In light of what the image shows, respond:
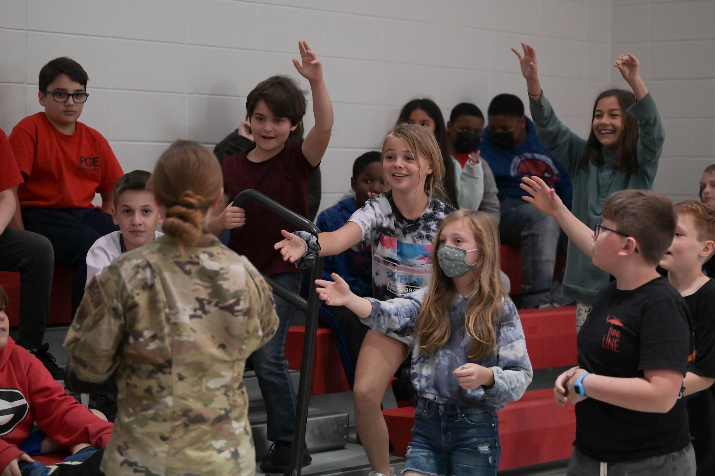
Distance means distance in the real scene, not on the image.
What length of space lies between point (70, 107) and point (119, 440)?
410 centimetres

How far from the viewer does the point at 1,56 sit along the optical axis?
7.28 metres

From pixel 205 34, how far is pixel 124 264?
5325mm

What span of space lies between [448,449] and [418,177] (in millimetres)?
1200

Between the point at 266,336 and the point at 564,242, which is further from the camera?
the point at 564,242

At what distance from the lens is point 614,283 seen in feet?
13.8

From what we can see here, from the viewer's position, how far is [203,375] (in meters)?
3.17

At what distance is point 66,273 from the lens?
686cm

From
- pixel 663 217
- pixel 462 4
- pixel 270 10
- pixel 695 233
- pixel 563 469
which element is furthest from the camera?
pixel 462 4

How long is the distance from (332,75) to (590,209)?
3.03m

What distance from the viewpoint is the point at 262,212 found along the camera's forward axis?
6348mm

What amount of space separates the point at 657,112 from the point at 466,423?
196cm

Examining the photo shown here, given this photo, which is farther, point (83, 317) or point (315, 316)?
point (315, 316)

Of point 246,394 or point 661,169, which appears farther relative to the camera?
point 661,169

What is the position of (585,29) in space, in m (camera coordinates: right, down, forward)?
(1.67, -1.53, 11.42)

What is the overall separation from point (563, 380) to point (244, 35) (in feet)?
16.5

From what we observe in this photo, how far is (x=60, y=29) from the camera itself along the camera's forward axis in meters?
7.50

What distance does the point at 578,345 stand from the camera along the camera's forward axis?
4.12 metres

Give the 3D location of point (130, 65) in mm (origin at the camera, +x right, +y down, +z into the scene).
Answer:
(-1154, -875, 7906)

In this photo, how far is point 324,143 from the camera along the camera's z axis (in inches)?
239

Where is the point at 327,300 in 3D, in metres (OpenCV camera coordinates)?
(-0.09, 0.18, 4.50)

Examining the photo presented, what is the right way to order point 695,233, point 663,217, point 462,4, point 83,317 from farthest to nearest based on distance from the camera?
point 462,4
point 695,233
point 663,217
point 83,317

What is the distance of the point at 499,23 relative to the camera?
1063cm
